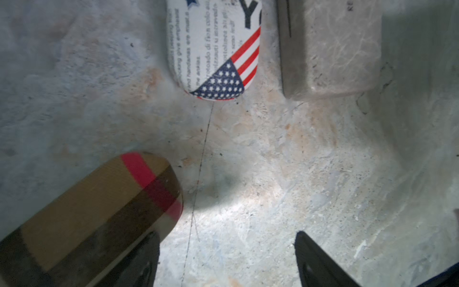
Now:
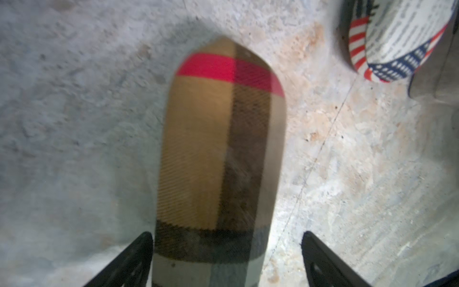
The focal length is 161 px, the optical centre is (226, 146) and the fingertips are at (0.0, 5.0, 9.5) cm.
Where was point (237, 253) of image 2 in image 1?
out of view
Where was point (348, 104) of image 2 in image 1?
[215, 124]
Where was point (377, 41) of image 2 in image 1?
[177, 76]
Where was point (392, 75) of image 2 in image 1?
[215, 96]
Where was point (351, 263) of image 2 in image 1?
[292, 276]
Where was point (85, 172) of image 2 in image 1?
out of view
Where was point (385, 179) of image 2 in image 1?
[297, 182]
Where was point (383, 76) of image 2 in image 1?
[212, 98]
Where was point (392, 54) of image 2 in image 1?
[195, 83]
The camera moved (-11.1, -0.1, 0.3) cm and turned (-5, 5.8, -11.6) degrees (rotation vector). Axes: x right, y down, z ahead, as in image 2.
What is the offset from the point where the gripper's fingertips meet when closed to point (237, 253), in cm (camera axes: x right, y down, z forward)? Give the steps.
Same point in image 1: out of view, so can't triangulate
Depth ≈ 7.6 cm
Right of the camera ≈ 0.5 cm
Down from the camera ≈ 4.7 cm
Offset = (right, down, depth) − fingertips = (0.5, 4.7, 7.6) − (0.0, 5.0, 9.5) = (0.5, -0.3, -1.9) cm
Between the fingers? maybe
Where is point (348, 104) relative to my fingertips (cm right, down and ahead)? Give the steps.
Same point in image 1: (215, 124)
Lens distortion: small
Without the rotation = (215, 124) rotated by (5, -5.8, 11.6) degrees = (204, 106)
Disparity in x = 204 − 348 = -144 px
Pixels from centre = 204 − 226 = -22 px
Depth = (focal length × move right − pixels from centre × move ahead) / disparity = (161 × (-11.1) − (-22) × 0.3) / (-144) = (-1787.1 − (-6.6)) / (-144) = -1780.5 / (-144) = 12.4 cm
Right of the camera ≈ 9.4 cm
Down from the camera ≈ -3.0 cm
Offset = (right, down, depth) − fingertips = (9.4, -3.0, 12.4) − (0.0, 5.0, 9.5) = (9.4, -8.0, 2.9) cm
Between the fingers? no
